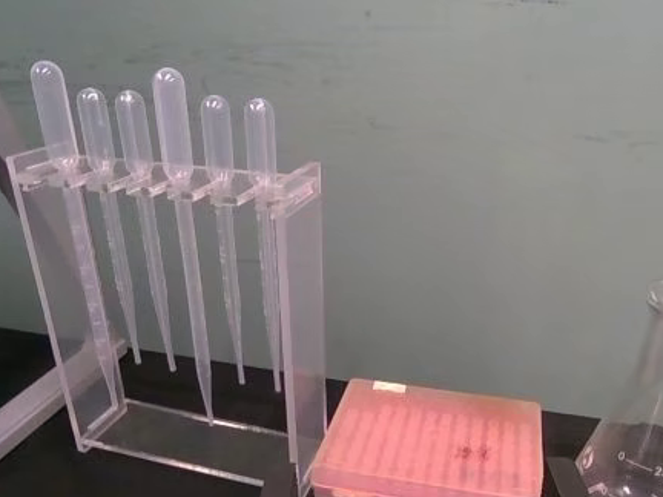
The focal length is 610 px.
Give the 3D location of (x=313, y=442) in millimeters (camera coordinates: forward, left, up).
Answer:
(349, 10, -114)

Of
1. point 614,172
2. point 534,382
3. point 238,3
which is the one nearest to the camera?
point 614,172

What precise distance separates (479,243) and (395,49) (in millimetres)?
227

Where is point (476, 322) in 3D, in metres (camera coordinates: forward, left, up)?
(0.713, -0.175, -0.090)

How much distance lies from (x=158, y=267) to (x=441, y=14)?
41.7 cm

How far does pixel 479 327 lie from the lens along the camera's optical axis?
0.715 m

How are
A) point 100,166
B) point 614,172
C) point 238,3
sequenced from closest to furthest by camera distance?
point 100,166 < point 614,172 < point 238,3

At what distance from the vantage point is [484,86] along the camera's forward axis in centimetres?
61.9

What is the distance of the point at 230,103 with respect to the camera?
2.328ft

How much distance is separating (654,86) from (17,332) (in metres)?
0.620

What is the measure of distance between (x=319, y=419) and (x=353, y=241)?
38.6cm

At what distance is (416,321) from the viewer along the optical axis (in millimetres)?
736

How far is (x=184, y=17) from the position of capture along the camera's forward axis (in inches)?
27.25

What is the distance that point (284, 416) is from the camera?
41.2cm

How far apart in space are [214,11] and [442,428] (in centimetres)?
53.7

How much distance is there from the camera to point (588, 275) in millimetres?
655

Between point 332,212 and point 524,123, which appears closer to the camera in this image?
point 524,123

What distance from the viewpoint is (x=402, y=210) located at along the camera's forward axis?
69.3cm

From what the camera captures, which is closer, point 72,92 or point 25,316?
point 72,92

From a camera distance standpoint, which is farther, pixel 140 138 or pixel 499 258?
pixel 499 258

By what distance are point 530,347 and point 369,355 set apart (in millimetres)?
202

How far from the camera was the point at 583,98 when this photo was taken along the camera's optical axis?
59.0 centimetres

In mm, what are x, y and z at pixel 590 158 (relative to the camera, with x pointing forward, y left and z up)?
(611, -266, 93)
